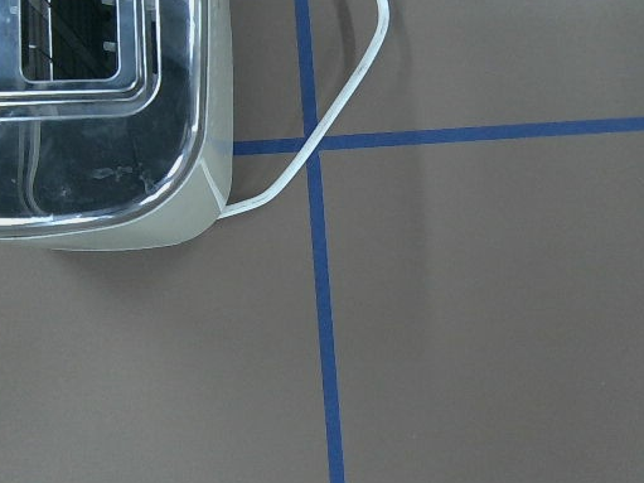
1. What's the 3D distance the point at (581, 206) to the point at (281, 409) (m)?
~0.253 metres
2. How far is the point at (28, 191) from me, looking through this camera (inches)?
~8.4 inches
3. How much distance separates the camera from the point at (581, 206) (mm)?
~419 millimetres
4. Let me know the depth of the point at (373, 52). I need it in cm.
~39.8 centimetres
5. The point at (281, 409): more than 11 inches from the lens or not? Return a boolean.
true
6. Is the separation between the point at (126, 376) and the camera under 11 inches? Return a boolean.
false
